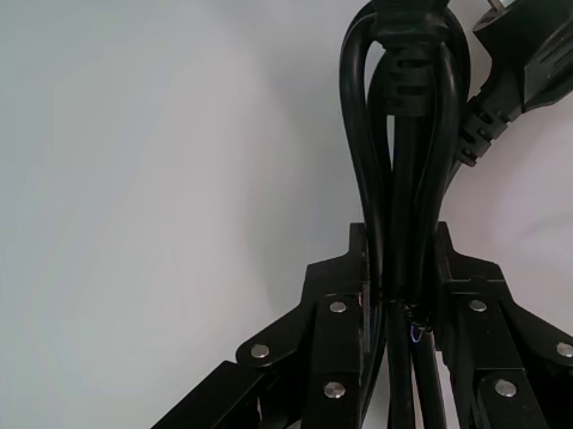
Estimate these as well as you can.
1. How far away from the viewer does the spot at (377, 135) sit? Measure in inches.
Roughly 5.6 in from the viewpoint.
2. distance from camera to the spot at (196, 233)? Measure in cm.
It's 25.9 cm away.
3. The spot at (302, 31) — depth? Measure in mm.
Estimated at 206 mm.
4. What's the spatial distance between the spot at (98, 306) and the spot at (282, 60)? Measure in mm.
It comes to 184 mm.
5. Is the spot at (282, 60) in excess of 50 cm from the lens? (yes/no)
No
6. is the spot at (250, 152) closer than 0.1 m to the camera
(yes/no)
No
